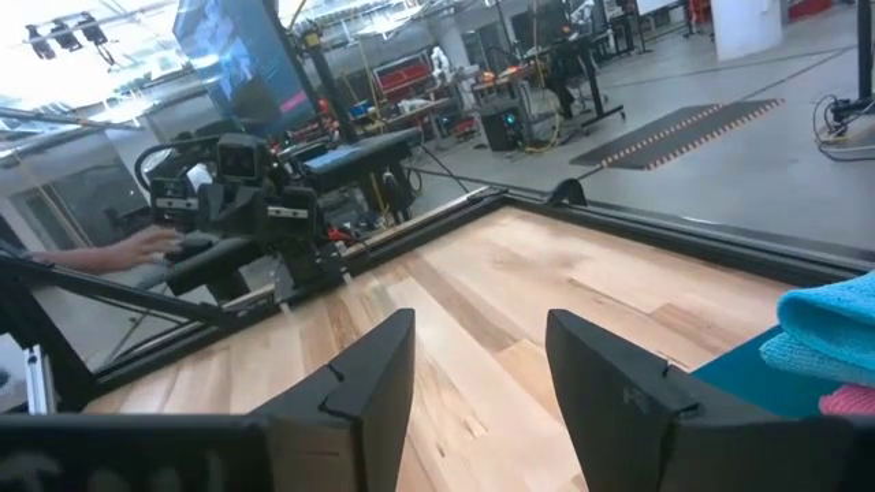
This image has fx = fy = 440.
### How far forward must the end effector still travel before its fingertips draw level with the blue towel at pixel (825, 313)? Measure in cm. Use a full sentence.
The remaining forward travel before the fingers are even with the blue towel at pixel (825, 313) is 5.4 cm.

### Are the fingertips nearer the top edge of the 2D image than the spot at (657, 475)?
Yes.

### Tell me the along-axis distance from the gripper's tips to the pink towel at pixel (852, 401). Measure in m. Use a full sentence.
The approach depth from the fingertips to the pink towel at pixel (852, 401) is about 0.043 m.

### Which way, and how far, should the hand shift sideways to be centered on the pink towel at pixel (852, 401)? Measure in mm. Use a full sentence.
The left/right gap between the gripper fingers and the pink towel at pixel (852, 401) measures 149 mm to the right.

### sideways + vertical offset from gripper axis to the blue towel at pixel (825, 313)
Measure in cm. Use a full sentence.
The gripper should go 13.9 cm to the right and 2.7 cm down.

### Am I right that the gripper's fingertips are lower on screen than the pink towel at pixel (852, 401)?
No.

